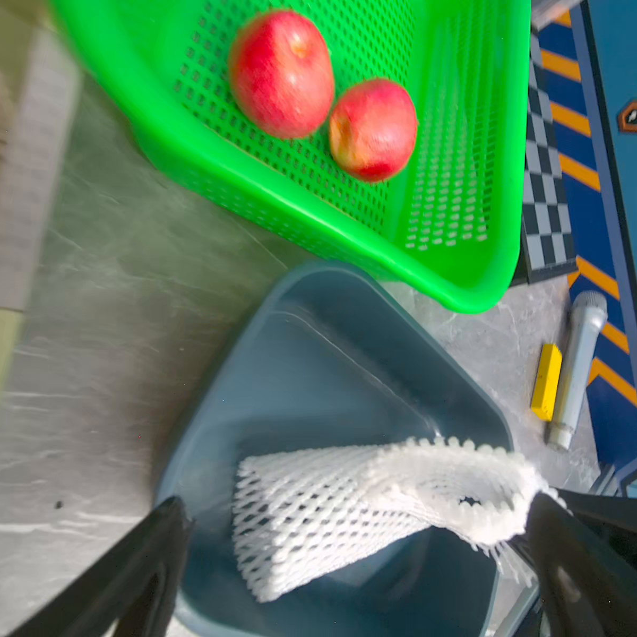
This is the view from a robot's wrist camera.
Say whether the arm needs to shift left or right to align with the bare red apple at 281,65. Format: JSON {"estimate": "left"}
Give the straight-line distance between the yellow block at 542,405 and the tool tip. In millimeters, please. Roughly is fine. Format: JSON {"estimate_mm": 413}
How far should I advance the hand so its fingertips are level with the bare red apple at 281,65? In millimeters, please. Roughly is fine. Format: JSON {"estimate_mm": 164}
in the cam frame, jaws up or down toward the bare red apple at 281,65
Format: JSON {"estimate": "up"}
